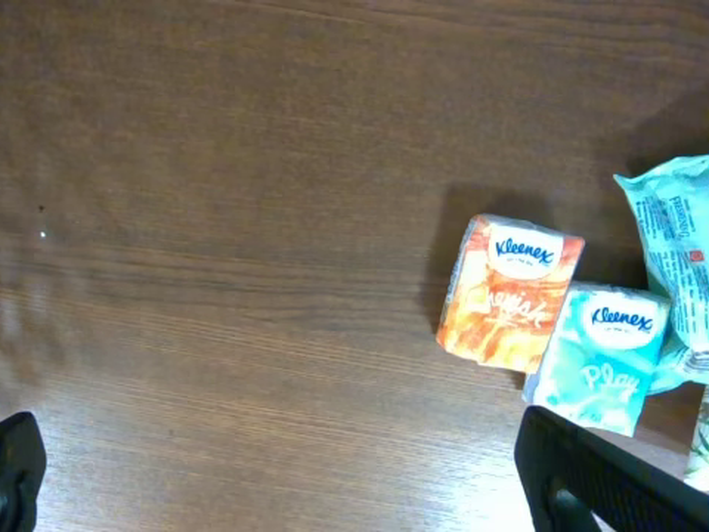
whats the distance gripper tips -> the teal Kleenex pack located at column 588, row 384
(in inches) Format: JSON

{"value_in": 8.6}

Find the left/right offset of the orange packet located at column 516, row 263 relative to the tips of the gripper. (in inches) Format: JSON Count right as positive.

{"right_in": 4.7}

From this vantage point, how far off is the orange packet located at column 516, row 263 (inches)? Format: JSON

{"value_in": 9.6}

